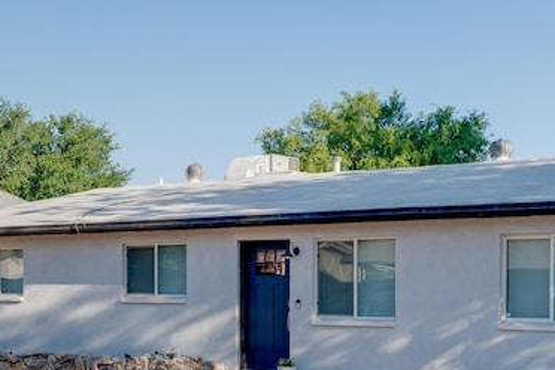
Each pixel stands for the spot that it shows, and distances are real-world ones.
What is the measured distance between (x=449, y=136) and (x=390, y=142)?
3.01 metres

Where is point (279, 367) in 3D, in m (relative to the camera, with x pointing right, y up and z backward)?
(0.04, -2.79, -16.78)

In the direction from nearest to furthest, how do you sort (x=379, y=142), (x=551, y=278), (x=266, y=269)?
1. (x=551, y=278)
2. (x=266, y=269)
3. (x=379, y=142)

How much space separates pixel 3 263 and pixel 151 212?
3.94 m

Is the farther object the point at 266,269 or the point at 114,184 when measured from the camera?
the point at 114,184

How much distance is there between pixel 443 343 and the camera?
15.5m

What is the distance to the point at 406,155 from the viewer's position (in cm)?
5325

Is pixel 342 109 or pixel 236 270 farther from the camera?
pixel 342 109

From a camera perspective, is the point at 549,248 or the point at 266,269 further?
the point at 266,269

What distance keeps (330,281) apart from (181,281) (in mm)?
3029

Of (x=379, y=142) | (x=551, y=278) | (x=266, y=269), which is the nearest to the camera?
(x=551, y=278)

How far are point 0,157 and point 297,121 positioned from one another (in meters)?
16.0

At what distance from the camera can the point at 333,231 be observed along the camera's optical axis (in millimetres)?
16630

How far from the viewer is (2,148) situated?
5915cm

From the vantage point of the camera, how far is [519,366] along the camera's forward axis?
14789 millimetres

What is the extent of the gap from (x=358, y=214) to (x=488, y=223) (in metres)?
1.90

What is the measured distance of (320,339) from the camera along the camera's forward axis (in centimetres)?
1677

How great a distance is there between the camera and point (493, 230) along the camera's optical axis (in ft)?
49.6

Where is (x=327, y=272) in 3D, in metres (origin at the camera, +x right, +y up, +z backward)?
(0.77, -1.35, -16.87)

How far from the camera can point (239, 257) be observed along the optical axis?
58.2 ft

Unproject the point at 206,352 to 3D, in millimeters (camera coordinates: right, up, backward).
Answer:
(-1162, -2758, -18075)

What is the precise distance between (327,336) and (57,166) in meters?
44.2

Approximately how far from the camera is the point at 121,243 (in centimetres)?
1932
